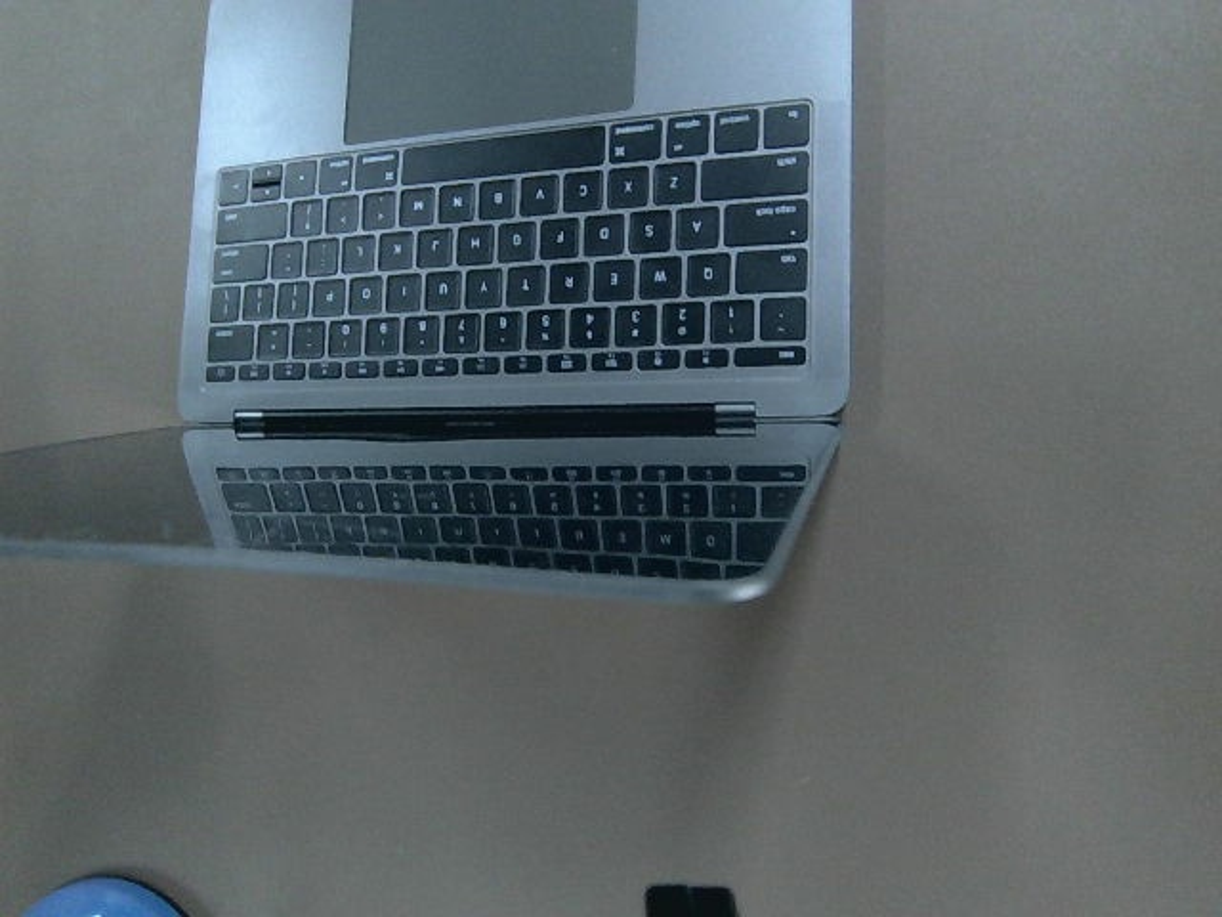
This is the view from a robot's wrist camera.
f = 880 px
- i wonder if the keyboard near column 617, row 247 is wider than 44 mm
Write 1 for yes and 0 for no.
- 1
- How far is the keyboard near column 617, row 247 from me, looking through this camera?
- 350 mm
